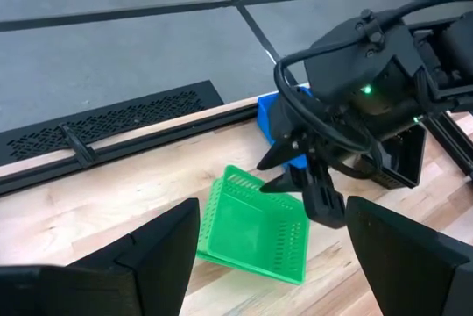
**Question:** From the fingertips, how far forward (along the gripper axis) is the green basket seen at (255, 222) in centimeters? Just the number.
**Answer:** 27.9

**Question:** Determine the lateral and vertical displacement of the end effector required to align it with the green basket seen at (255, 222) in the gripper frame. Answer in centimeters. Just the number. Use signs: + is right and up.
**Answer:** (0.1, -18.1)

